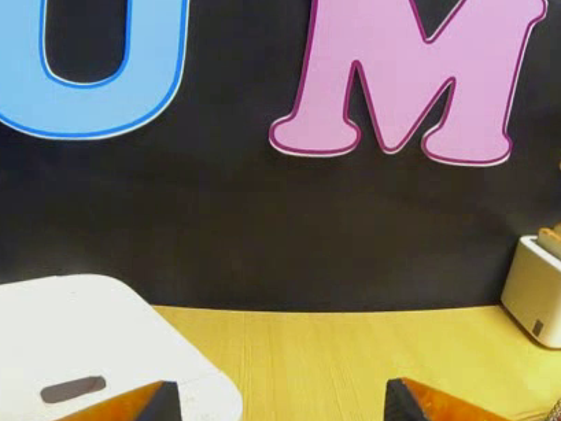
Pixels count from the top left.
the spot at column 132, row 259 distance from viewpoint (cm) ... 63
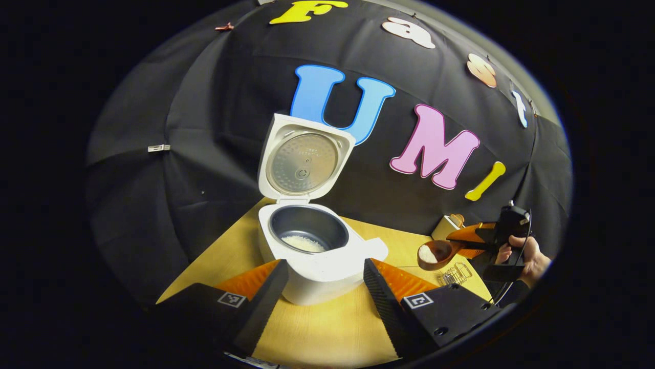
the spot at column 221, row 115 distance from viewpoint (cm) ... 49
